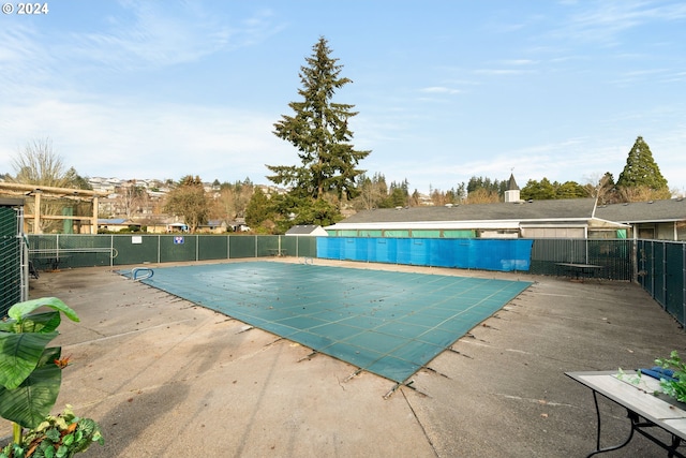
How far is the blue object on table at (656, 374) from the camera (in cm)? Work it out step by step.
Endpoints: (639, 369), (673, 378)
True size ≈ 31.2 cm
Apparent size = √((673 - 639)² + (378 - 369)²) = 35 px
Focal length ≈ 320 px
Depth = focal length · true size / apparent size = 320 · 31.2 / 35 = 285.3 cm
